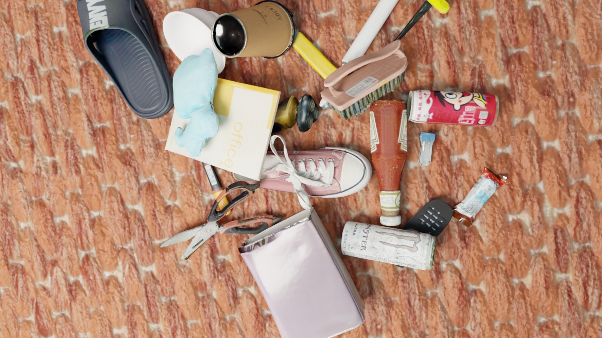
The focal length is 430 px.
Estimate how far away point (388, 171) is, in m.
0.680
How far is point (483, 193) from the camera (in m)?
0.703
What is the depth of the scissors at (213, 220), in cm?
73.9
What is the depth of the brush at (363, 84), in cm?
67.2
